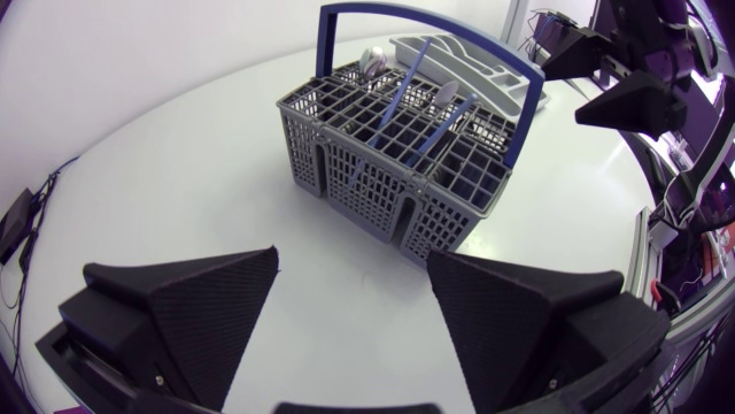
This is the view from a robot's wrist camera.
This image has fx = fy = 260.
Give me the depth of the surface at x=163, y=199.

301 mm

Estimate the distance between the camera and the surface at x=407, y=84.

237 mm

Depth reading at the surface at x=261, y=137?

387 mm

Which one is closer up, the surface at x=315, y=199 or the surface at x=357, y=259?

the surface at x=357, y=259

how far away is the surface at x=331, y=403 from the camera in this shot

173 mm

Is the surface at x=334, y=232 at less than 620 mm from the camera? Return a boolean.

true

